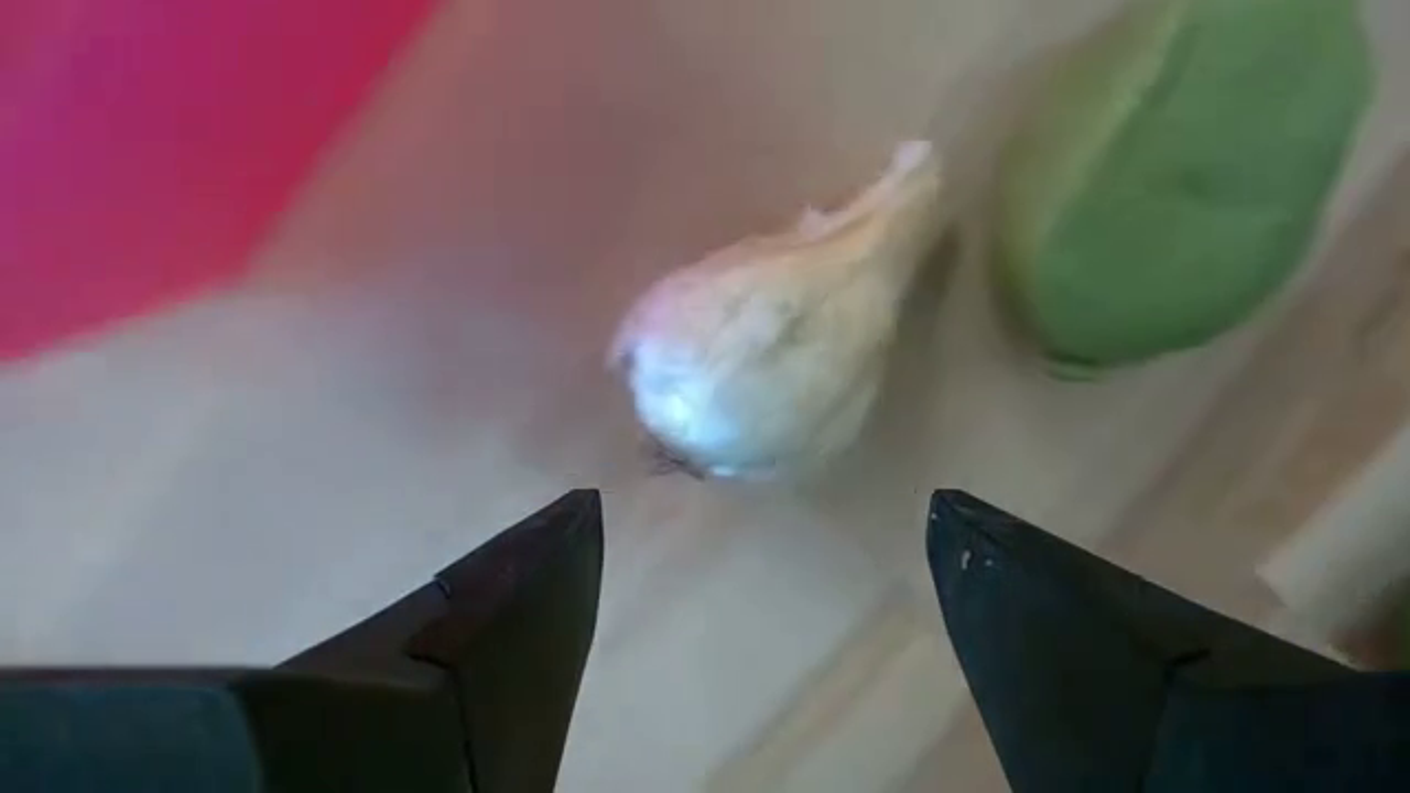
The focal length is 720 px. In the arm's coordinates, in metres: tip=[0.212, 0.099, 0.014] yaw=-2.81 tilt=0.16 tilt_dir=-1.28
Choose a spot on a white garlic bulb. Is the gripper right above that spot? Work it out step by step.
White garlic bulb: pixel (752, 344)
Where the gripper would land: (761, 472)
Gap right in the picture: about -0.004 m
Gap up in the picture: about 0.028 m
Picture right, in the arm's axes = (cos(yaw), sin(yaw)) = (cos(-2.81), sin(-2.81)) = (-0.946, -0.326)
Picture up, in the arm's axes = (-sin(yaw), cos(yaw)) = (0.326, -0.946)
Move = gap right * picture right + gap up * picture up = -0.004 * (-0.946, -0.326) + 0.028 * (0.326, -0.946) = (0.013, -0.025) m
Target = tip + move = (0.212, 0.099) + (0.013, -0.025) = (0.225, 0.074) m
Distance to move = sqrt(0.013^2 + (-0.025)^2) = 0.028 m
Lined up (within 0.02 m)? 0.028 >= 0.02, so no
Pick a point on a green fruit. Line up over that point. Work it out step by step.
Green fruit: pixel (1177, 153)
Where the gripper would land: (761, 472)
Gap right in the picture: about 0.050 m
Gap up in the picture: about 0.054 m
Picture right, in the arm's axes = (cos(yaw), sin(yaw)) = (cos(-2.81), sin(-2.81)) = (-0.946, -0.326)
Picture up, in the arm's axes = (-sin(yaw), cos(yaw)) = (0.326, -0.946)
Move = gap right * picture right + gap up * picture up = 0.050 * (-0.946, -0.326) + 0.054 * (0.326, -0.946) = (-0.030, -0.067) m
Target = tip + move = (0.212, 0.099) + (-0.030, -0.067) = (0.182, 0.032) m
Distance to move = sqrt((-0.030)^2 + (-0.067)^2) = 0.073 m
Already lined up (within 0.02 m)? 0.073 >= 0.02, so no
